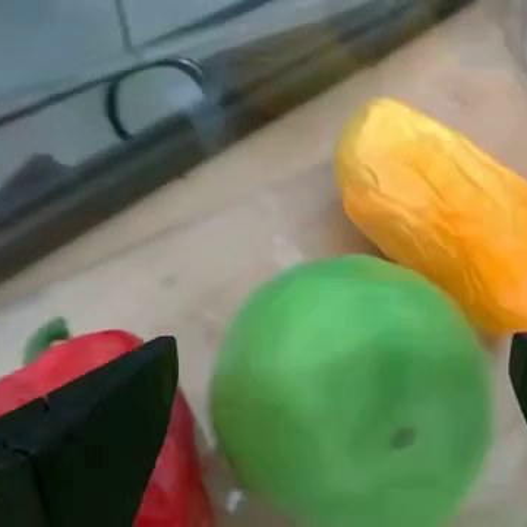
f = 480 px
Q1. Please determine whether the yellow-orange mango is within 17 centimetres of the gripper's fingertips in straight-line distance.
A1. Yes.

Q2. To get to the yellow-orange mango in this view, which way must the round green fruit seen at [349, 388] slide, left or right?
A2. Right.

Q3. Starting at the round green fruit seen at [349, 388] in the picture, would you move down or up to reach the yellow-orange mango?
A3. Up.

